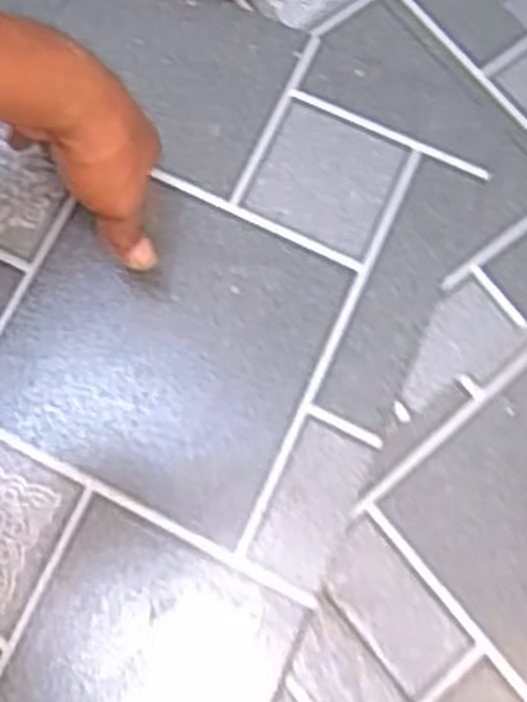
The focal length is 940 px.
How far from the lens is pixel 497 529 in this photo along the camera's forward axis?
0.633 meters

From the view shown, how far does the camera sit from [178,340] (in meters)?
0.622

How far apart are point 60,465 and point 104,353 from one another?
73 mm

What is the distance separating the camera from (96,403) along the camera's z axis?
611 mm

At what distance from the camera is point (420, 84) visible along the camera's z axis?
2.179ft

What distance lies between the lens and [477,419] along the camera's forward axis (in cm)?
64.3

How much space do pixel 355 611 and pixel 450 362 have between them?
0.532ft

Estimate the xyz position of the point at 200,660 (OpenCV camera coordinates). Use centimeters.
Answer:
(-3.9, 17.3, 59.5)

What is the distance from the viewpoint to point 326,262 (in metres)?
0.635

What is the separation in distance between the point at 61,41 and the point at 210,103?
22.0 centimetres

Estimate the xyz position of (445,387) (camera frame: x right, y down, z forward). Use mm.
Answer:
(115, 19, 640)

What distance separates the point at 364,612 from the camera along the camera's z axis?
2.032 ft

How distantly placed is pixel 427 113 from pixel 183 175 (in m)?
0.177

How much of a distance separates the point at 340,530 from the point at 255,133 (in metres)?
0.262

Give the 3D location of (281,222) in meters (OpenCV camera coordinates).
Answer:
(0.012, -0.088, 0.642)

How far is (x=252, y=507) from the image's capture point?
60.7 cm

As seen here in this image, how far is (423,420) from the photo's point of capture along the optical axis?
0.636 m

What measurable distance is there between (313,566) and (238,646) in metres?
0.063
